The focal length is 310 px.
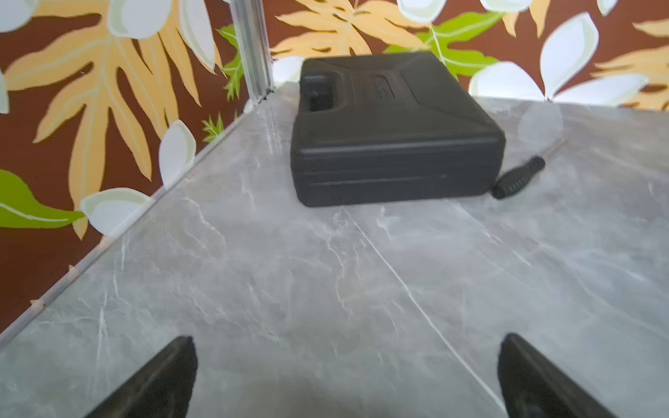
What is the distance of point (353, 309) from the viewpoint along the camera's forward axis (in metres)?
0.220

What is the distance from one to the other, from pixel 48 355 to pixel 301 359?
0.535 feet

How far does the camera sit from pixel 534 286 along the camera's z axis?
222mm

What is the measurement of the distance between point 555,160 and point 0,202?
50.8 centimetres

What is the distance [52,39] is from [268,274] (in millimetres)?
261

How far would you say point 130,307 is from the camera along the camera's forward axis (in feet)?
0.767

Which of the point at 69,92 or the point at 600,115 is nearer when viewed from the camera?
the point at 69,92

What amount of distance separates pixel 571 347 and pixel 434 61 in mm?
315

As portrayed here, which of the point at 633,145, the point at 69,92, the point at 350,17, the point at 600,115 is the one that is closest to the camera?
the point at 69,92

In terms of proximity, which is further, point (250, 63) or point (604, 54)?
point (250, 63)

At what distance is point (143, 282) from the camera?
9.79 inches

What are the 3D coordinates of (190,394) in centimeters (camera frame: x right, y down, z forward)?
(-4.3, 5.2, 10.0)

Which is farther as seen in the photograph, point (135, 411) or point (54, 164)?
point (54, 164)

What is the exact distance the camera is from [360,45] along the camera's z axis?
1.574 ft

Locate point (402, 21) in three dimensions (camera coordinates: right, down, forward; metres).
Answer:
(0.103, -0.266, 0.441)

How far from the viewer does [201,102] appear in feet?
1.445

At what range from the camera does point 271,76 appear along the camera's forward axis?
1.815ft

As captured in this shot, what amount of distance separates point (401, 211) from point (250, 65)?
39.4 centimetres

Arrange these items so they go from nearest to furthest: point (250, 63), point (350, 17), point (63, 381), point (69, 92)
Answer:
point (63, 381), point (69, 92), point (350, 17), point (250, 63)

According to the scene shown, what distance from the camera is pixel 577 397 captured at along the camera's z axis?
70 millimetres

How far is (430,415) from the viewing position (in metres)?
0.174

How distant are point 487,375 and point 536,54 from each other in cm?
42.8

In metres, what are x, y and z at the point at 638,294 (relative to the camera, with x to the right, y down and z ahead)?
(0.210, 0.055, 0.212)
